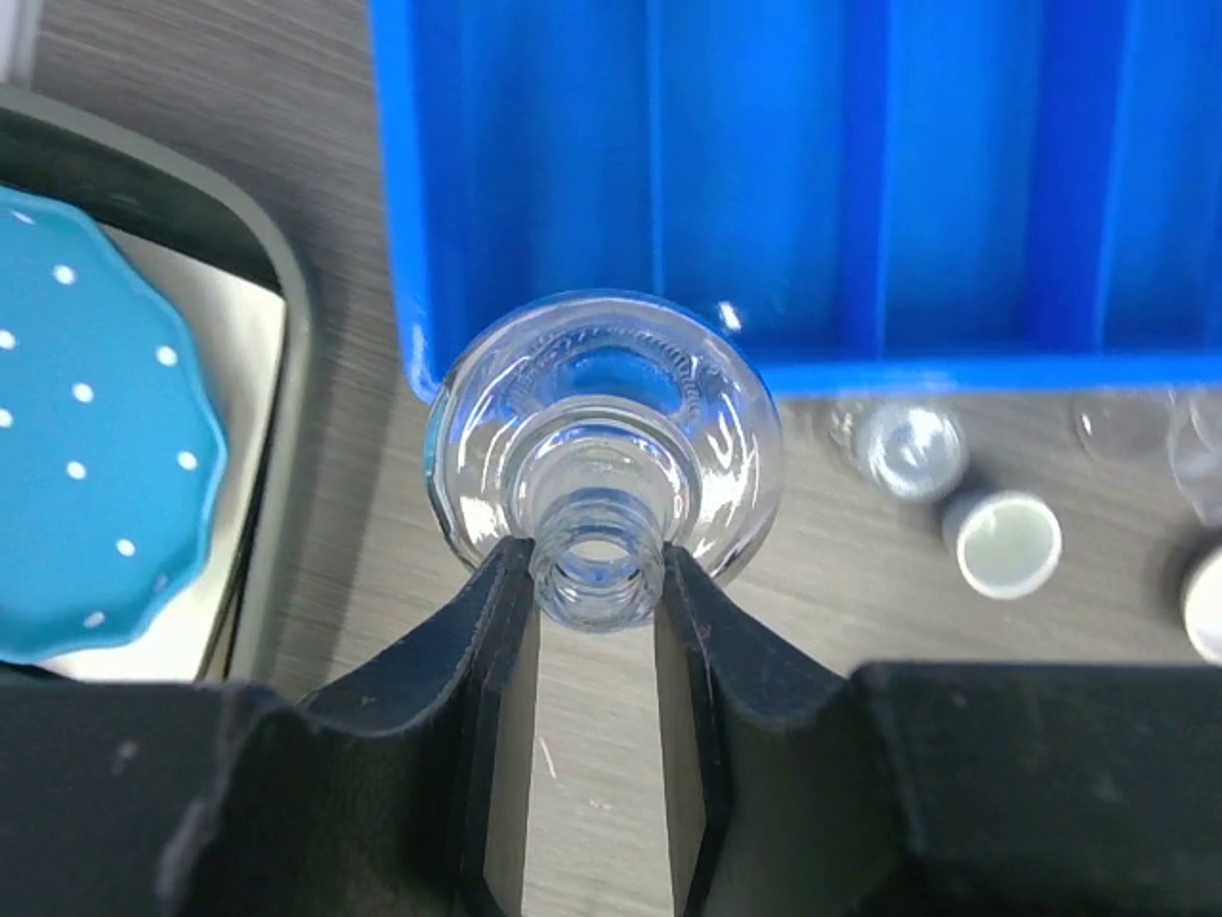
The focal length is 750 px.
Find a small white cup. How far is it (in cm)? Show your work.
Location: (1003, 535)
Opposite edges: (948, 545), (1060, 545)
Size in the image = 1060 - 948 = 112 px
Real size ≈ 4.7 cm
Distance = focal length × real size / size in the image = 750 × 4.7 / 112 = 31.5 cm
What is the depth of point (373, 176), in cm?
33.1
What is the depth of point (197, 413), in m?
0.30
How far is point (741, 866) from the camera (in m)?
0.07
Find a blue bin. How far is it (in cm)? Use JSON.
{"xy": [881, 134], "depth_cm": 27.0}
